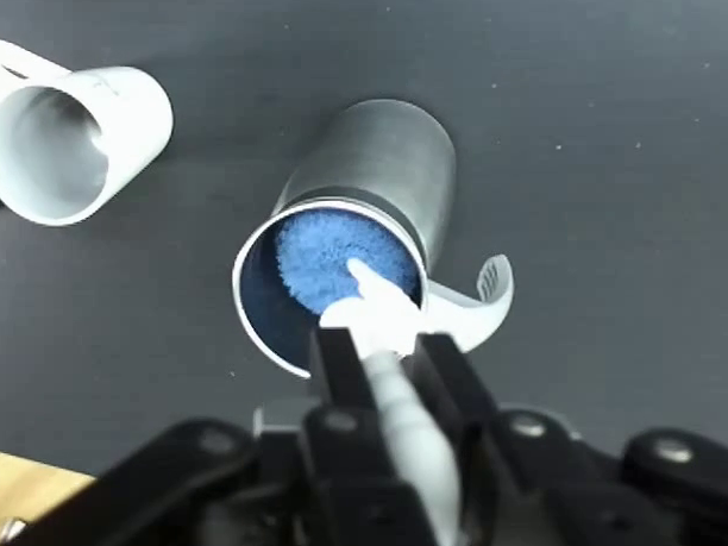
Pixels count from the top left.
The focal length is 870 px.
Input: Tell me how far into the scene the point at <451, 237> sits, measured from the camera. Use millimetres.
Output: Approx. 602 millimetres.
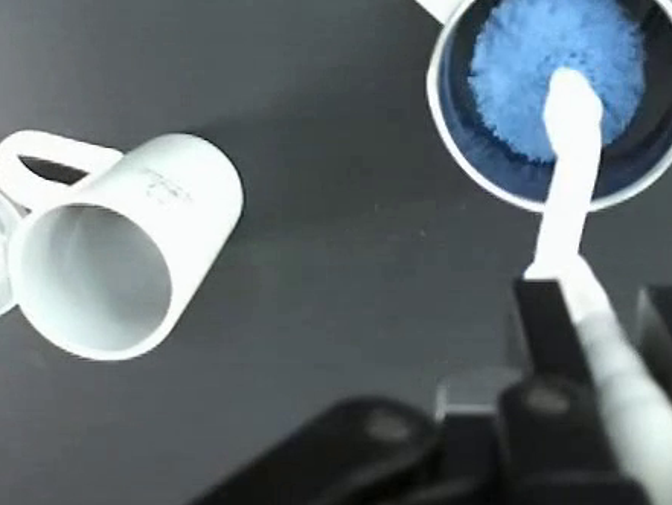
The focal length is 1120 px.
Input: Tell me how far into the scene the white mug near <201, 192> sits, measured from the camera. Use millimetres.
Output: Approx. 580 millimetres.
